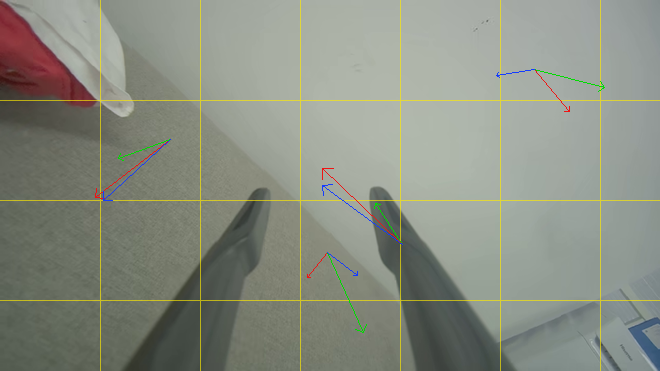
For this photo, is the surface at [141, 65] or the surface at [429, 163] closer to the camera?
The surface at [141, 65].
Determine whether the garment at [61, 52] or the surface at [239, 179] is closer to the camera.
The garment at [61, 52].
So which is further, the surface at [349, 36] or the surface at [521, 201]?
The surface at [521, 201].
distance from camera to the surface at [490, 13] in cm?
50.6 cm.
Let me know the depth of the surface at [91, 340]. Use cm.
14.3 cm.
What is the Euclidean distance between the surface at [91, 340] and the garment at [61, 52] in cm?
18.5 cm.
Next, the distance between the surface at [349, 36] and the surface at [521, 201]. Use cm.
66.0 cm.
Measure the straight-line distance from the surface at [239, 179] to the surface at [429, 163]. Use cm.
48.6 cm.
